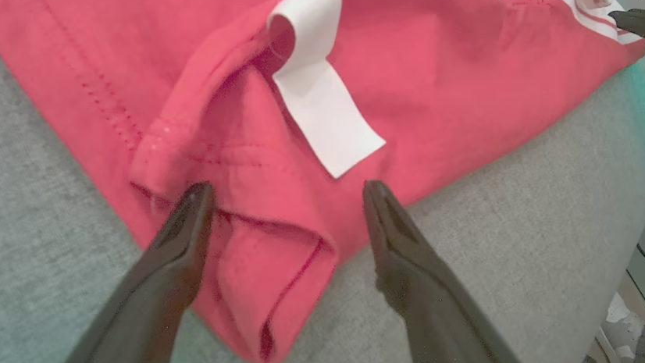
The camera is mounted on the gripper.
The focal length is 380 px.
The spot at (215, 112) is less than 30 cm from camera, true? yes
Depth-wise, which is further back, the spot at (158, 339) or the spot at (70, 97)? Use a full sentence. Depth comparison of the spot at (158, 339) and the spot at (70, 97): the farther is the spot at (70, 97).
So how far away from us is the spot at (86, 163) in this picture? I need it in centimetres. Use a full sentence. The range from the camera to the spot at (86, 163) is 9.0 cm.
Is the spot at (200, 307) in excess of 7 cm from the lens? yes
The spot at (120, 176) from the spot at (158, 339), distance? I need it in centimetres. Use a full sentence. Measured in 3D, the distance from the spot at (120, 176) to the spot at (158, 339) is 4.5 cm.
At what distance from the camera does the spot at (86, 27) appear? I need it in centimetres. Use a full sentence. In this image, the depth of the spot at (86, 27) is roughly 9.9 cm.
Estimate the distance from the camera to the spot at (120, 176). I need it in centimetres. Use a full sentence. The z-distance from the camera to the spot at (120, 176) is 9.4 cm.
